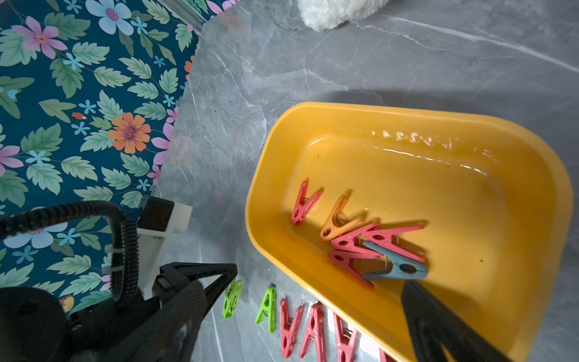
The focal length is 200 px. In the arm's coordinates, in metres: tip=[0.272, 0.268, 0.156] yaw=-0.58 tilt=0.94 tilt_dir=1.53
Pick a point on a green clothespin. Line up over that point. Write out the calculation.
Green clothespin: pixel (232, 297)
Going straight down, the gripper lands at: (376, 269)
Error right in the picture ≈ -0.189 m
Error up in the picture ≈ -0.045 m
Picture right, in the arm's axes = (cos(yaw), sin(yaw)) = (cos(-0.58), sin(-0.58)) = (0.836, -0.548)
Picture up, in the arm's axes = (-sin(yaw), cos(yaw)) = (0.548, 0.836)
Move = error right · picture right + error up · picture up = -0.189 · (0.836, -0.548) + (-0.045) · (0.548, 0.836) = (-0.183, 0.066) m
Goal = tip + move = (0.272, 0.268) + (-0.183, 0.066) = (0.089, 0.334) m
Distance to move = √((-0.183)² + 0.066²) = 0.195 m
Lined up before the move (within 0.02 m)? 0.195 ≥ 0.02, so no
